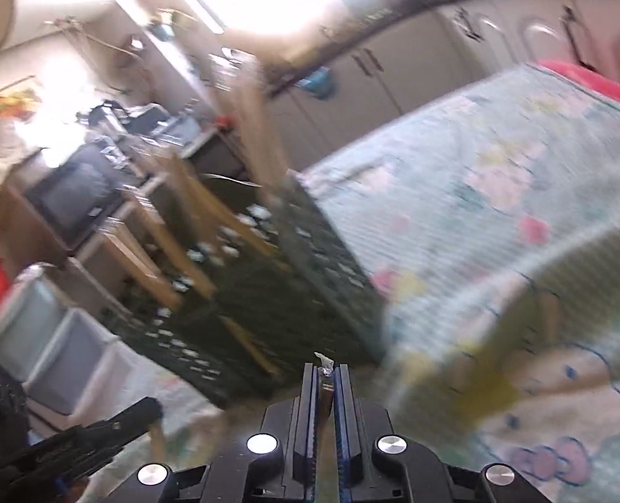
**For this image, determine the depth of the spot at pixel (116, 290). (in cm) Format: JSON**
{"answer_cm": 132.6}

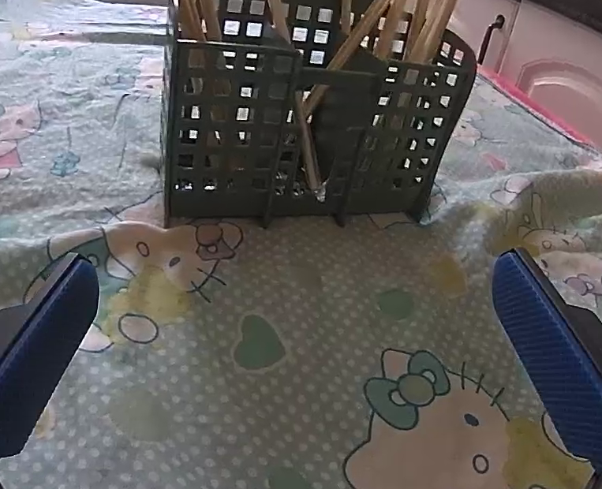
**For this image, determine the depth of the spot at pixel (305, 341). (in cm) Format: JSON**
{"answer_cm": 22.4}

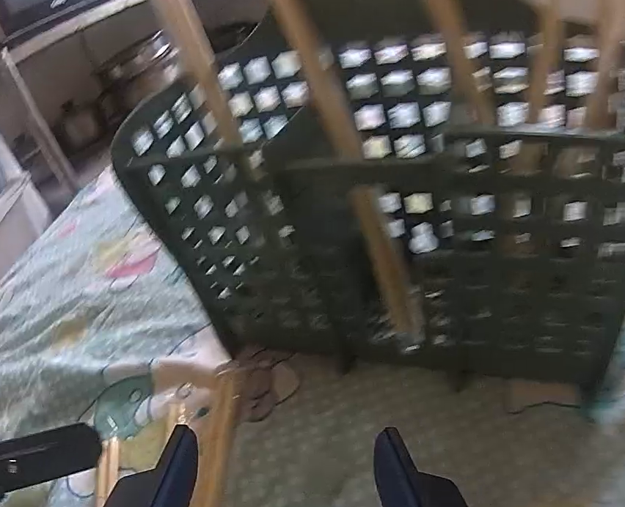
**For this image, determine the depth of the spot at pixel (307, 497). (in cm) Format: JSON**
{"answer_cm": 14.5}

